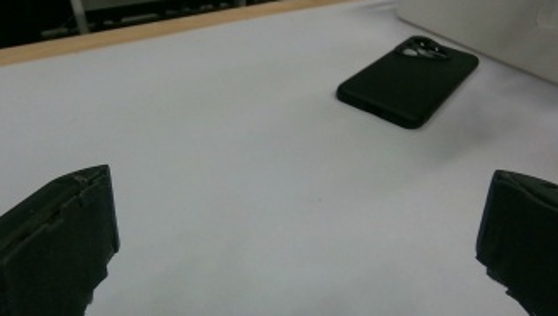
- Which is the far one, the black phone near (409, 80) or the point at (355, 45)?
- the point at (355, 45)
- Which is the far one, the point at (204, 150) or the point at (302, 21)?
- the point at (302, 21)
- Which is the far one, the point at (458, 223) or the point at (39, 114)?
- the point at (39, 114)
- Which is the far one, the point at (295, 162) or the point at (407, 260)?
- the point at (295, 162)
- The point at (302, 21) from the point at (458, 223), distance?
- approx. 33.1 cm
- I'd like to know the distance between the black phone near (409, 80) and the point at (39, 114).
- approx. 30.8 cm
